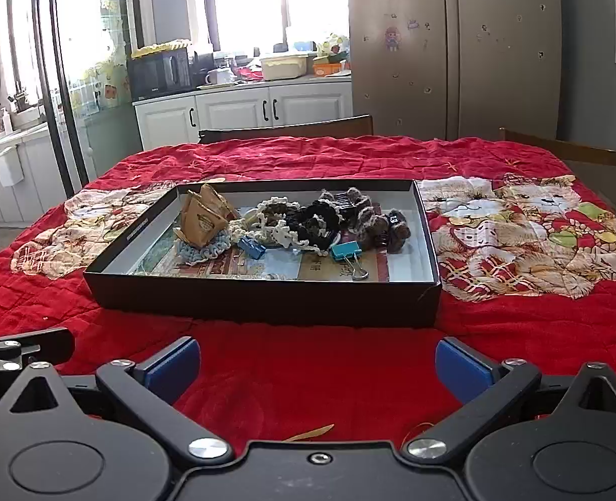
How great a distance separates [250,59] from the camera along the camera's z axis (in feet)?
6.931

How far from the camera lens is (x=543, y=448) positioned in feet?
0.160

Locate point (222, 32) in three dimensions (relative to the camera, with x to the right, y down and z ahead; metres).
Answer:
(-0.588, -1.465, 2.176)

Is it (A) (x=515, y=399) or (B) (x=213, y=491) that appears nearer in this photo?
(B) (x=213, y=491)

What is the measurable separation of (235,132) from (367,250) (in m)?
0.698

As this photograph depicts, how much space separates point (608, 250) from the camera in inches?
13.03

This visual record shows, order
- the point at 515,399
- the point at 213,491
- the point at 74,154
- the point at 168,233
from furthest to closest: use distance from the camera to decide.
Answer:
1. the point at 74,154
2. the point at 168,233
3. the point at 515,399
4. the point at 213,491

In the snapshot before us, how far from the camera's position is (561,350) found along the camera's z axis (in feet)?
0.762

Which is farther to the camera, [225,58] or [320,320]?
[225,58]

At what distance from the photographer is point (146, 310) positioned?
0.321 m

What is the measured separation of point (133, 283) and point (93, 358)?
0.077 m

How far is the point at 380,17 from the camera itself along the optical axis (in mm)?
1262

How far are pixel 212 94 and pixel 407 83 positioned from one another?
3.611 feet

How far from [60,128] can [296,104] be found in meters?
1.329

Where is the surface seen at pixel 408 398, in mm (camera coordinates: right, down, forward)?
(65, 96, 223)

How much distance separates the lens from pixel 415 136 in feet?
4.854

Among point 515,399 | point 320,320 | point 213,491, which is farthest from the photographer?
point 320,320

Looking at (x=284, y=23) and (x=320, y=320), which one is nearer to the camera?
(x=320, y=320)

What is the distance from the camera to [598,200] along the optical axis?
420 millimetres

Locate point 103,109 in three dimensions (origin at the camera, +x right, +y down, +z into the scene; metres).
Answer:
(-1.289, -0.876, 1.972)

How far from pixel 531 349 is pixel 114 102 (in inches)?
99.23

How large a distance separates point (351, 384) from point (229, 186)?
0.327 meters

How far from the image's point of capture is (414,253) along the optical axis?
35.5 centimetres
